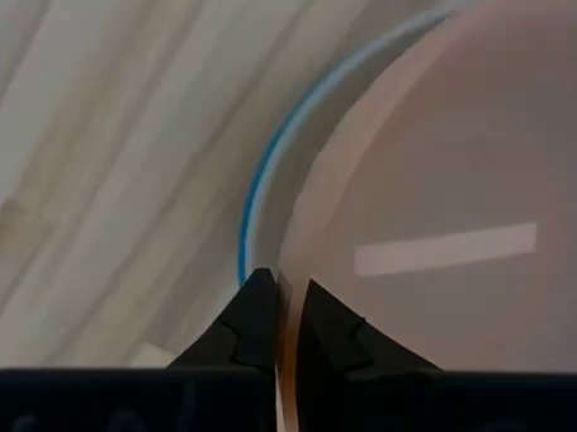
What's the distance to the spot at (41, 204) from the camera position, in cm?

18.4 cm

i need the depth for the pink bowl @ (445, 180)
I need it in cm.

13.0 cm

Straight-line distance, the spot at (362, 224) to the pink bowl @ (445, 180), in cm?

3.1 cm

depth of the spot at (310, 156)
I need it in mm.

199 mm

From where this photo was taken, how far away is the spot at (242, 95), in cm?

18.9 cm

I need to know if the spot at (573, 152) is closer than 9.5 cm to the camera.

no

